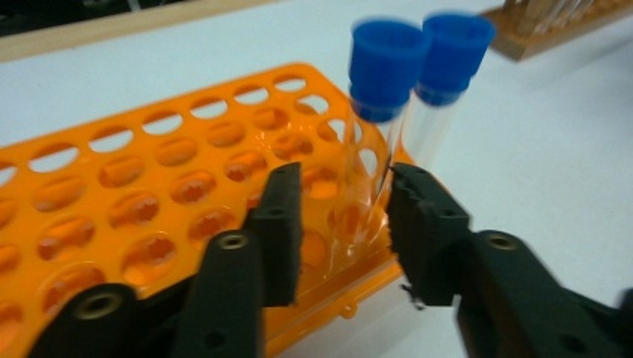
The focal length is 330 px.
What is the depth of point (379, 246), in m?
0.117
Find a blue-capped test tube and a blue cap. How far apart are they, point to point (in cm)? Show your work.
Blue-capped test tube: pixel (460, 33), depth ≈ 7.6 cm
Blue cap: pixel (390, 48), depth ≈ 6.5 cm
Gap in the image plane ≈ 2.1 cm
Depth gap = 7.6 - 6.5 = 1.1 cm
Distance = √(gap in the image plane² + depth gap²) = √(2.1² + 1.1²) = 2.4 cm
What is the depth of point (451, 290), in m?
0.076
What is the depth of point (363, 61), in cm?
6.7
